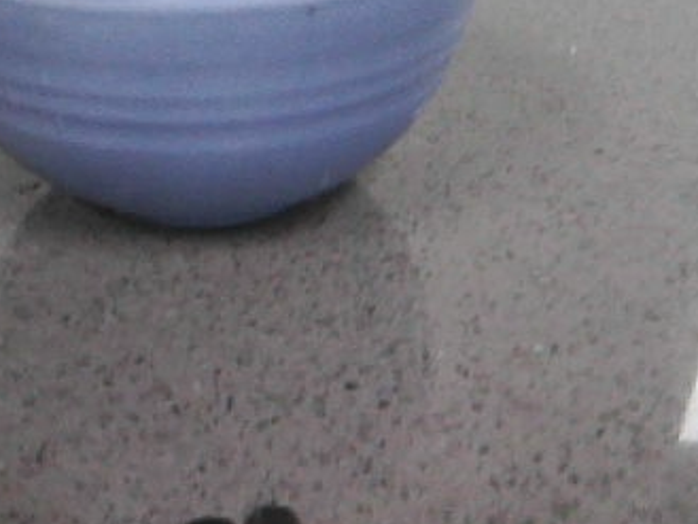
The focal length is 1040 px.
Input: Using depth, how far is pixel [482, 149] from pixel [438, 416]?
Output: 12.4 cm
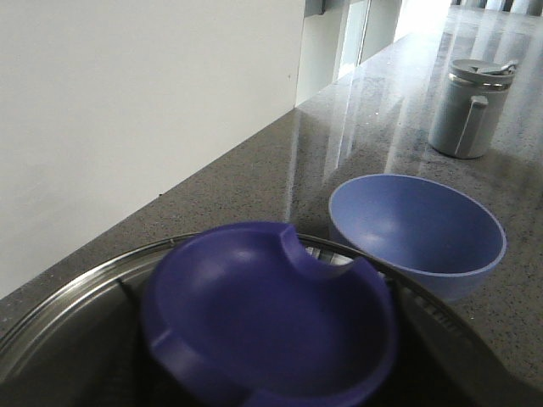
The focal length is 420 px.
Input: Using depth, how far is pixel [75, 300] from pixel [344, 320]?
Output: 11.5 cm
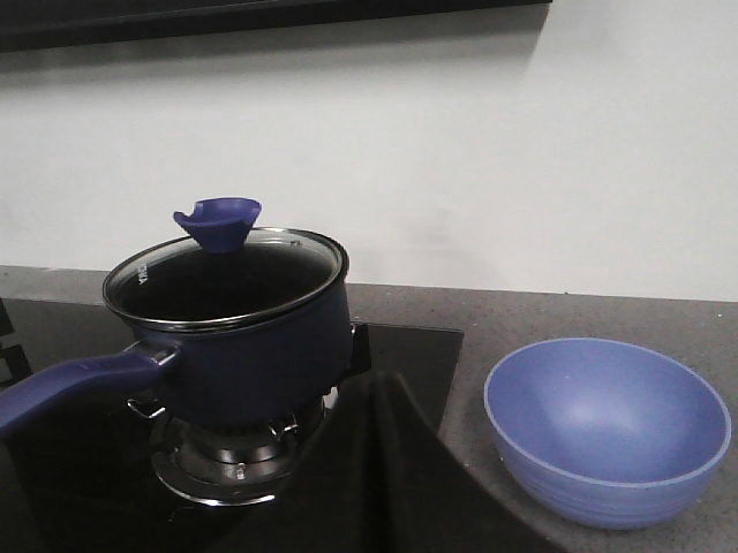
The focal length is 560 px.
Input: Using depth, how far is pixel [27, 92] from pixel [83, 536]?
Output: 55.2 cm
